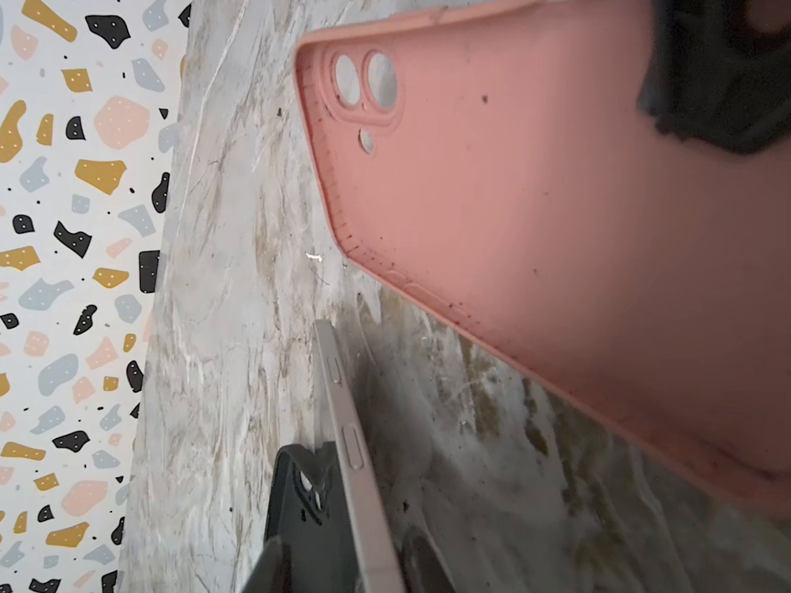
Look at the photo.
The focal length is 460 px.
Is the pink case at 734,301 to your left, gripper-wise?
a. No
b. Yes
a
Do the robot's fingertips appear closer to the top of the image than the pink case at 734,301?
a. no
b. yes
a
